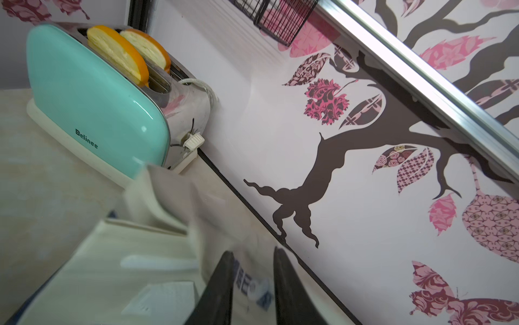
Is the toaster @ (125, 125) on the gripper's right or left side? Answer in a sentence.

Relative to the end effector, the toaster @ (125, 125) falls on the left.

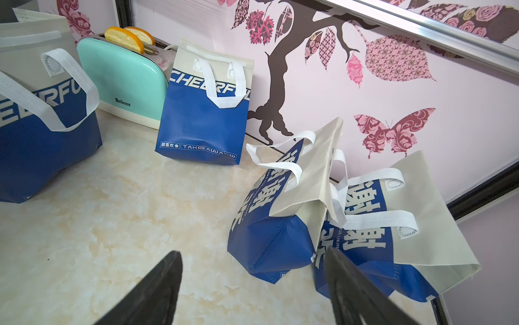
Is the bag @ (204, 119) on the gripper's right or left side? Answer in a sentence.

Relative to the end effector, the bag @ (204, 119) falls on the left.

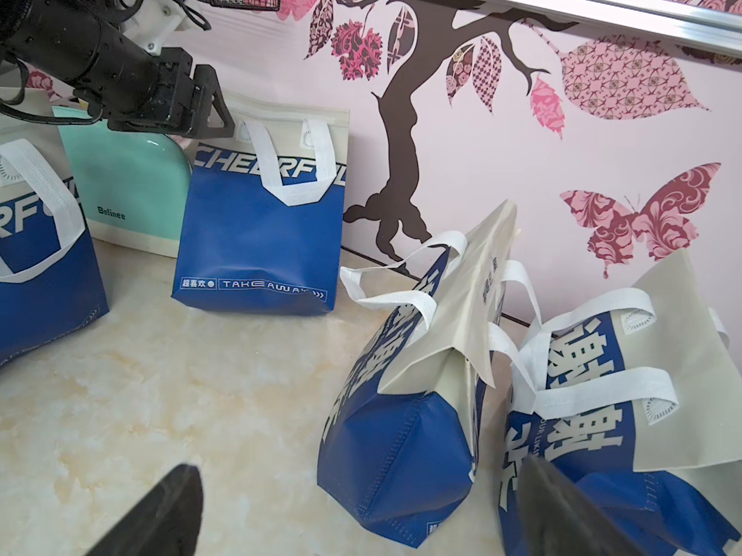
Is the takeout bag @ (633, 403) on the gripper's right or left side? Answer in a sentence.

Relative to the end effector, the takeout bag @ (633, 403) falls on the right.

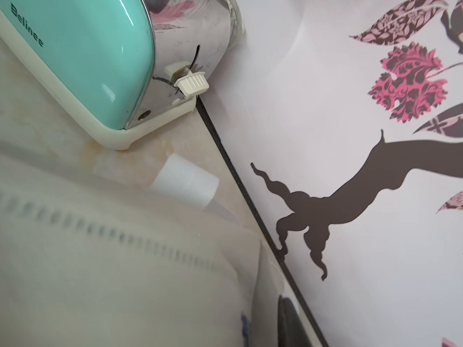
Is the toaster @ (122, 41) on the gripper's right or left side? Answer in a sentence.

Relative to the end effector, the toaster @ (122, 41) falls on the left.

